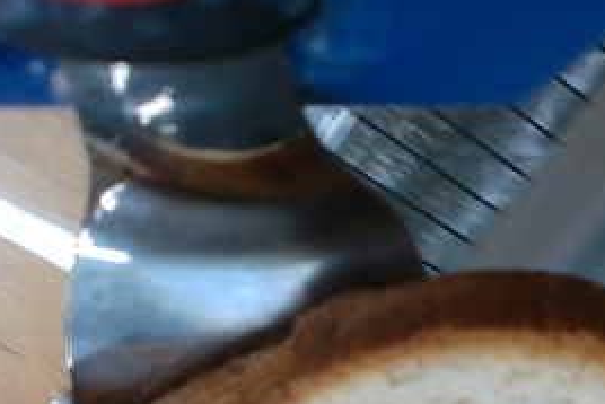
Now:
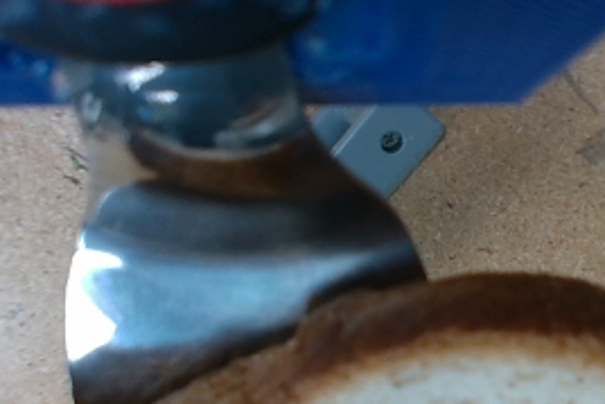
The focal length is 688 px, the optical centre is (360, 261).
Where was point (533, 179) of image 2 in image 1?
out of view
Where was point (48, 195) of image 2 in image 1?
out of view
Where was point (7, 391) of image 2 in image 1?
out of view
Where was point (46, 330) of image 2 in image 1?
out of view
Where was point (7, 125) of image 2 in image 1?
out of view
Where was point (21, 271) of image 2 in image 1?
out of view
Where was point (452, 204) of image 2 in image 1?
out of view
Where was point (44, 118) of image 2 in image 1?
out of view
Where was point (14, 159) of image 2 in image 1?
out of view
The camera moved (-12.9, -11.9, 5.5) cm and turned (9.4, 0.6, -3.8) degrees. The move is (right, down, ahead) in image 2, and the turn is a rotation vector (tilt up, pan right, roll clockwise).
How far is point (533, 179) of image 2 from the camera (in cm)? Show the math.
Same point in image 1: out of view, so can't triangulate
Depth by eye ≈ 28.3 cm
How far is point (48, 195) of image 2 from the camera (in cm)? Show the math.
Same point in image 1: out of view, so can't triangulate
Depth by eye ≈ 26.9 cm
